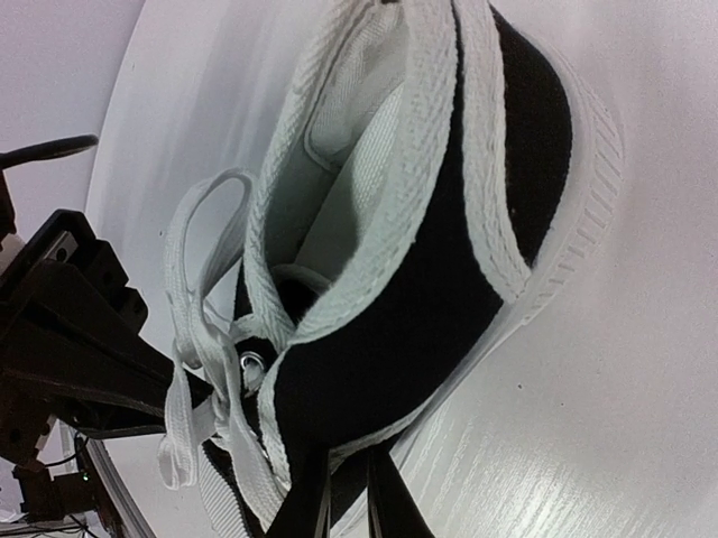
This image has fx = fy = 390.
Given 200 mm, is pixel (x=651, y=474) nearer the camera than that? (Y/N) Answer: Y
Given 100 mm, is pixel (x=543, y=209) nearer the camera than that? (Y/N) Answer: Y
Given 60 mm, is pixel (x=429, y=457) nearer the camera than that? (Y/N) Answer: N
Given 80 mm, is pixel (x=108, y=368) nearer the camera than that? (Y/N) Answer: N
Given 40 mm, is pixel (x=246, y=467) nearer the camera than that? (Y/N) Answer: N
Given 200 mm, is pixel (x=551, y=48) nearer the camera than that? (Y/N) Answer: Y
